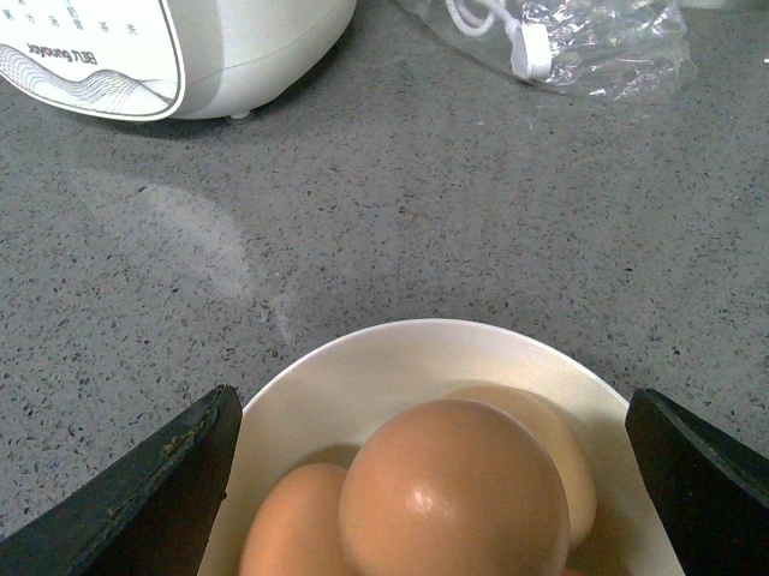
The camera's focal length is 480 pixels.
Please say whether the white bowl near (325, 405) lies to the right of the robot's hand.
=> No
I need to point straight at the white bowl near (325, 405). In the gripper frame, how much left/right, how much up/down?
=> 1.0 in left / 1.0 in down
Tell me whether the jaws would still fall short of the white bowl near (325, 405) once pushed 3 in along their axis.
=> No
